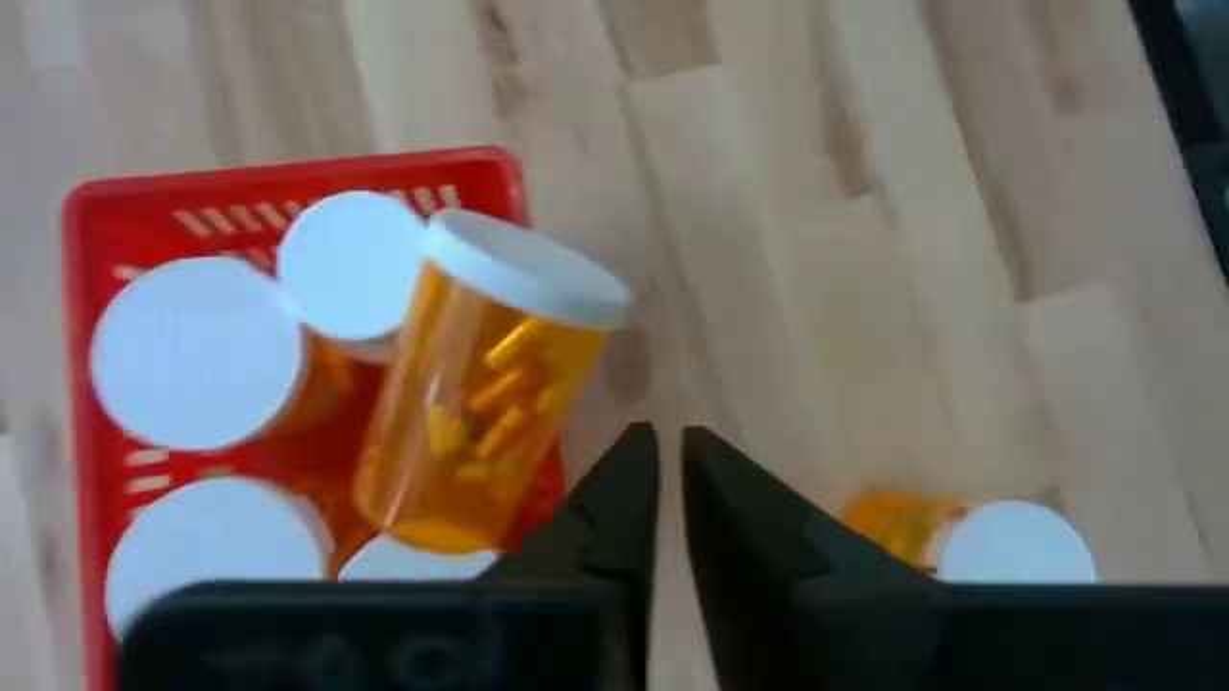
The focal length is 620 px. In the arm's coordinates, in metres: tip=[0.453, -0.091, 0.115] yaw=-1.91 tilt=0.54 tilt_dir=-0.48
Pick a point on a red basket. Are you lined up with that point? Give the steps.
Red basket: at (289, 183)
Spot straight below the gripper: (621, 464)
Offset right in the picture: about -0.093 m
Offset up in the picture: about 0.072 m
Picture right, in the arm's axes = (cos(yaw), sin(yaw)) = (cos(-1.91), sin(-1.91)) = (-0.333, -0.943)
Picture up, in the arm's axes = (-sin(yaw), cos(yaw)) = (0.943, -0.333)
Move = offset right * picture right + offset up * picture up = -0.093 * (-0.333, -0.943) + 0.072 * (0.943, -0.333) = (0.099, 0.064) m
Target = tip + move = (0.453, -0.091) + (0.099, 0.064) = (0.552, -0.027) m
Distance to move = sqrt(0.099^2 + 0.064^2) = 0.118 m
Lined up (within 0.02 m)? 0.118 >= 0.02, so no
